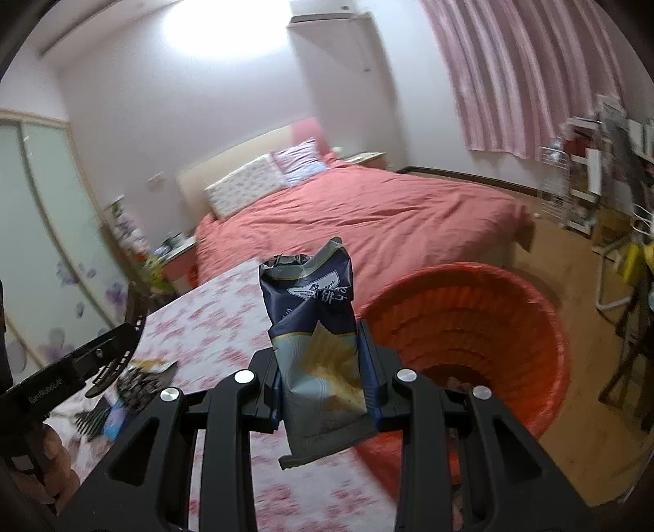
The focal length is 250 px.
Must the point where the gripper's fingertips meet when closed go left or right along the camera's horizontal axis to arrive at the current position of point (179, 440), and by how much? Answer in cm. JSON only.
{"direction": "left", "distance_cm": 4.3}

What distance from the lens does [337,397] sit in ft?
0.26

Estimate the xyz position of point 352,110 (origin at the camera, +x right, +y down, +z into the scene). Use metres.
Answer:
(0.276, -1.698, 2.374)

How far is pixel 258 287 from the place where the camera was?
16.77 inches

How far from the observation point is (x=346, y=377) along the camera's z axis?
92 mm

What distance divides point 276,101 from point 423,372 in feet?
8.20

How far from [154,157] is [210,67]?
3.278ft

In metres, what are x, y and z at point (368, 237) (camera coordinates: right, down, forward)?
(0.161, -0.112, 0.966)

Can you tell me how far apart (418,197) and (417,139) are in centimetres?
195.7

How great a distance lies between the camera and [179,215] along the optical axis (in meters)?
2.02

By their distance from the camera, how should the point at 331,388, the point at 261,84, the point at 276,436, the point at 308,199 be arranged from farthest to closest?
the point at 261,84
the point at 308,199
the point at 276,436
the point at 331,388

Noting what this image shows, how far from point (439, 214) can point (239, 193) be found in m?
1.62

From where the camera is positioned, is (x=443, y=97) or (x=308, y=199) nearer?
(x=308, y=199)

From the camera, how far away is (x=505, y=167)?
178.6 centimetres

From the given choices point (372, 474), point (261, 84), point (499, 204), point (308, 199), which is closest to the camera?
point (372, 474)

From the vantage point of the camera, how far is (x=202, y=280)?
124.2 cm

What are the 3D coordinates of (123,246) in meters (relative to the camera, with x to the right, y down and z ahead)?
(-1.831, -0.179, 1.707)

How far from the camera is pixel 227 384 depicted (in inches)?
2.84

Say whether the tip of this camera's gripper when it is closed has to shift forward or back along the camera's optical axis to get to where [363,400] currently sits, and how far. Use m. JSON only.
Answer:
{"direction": "back", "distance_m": 0.044}

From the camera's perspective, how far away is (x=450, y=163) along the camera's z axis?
2.37m

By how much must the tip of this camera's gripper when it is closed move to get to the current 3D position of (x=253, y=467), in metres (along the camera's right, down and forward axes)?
(-0.068, 0.148, 0.039)

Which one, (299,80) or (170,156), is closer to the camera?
(170,156)

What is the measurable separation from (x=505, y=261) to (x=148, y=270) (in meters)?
2.62

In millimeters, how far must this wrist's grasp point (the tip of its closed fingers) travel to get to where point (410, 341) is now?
290

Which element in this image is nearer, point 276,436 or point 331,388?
point 331,388

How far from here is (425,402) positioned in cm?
6.4

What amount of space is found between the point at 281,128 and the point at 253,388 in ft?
8.10
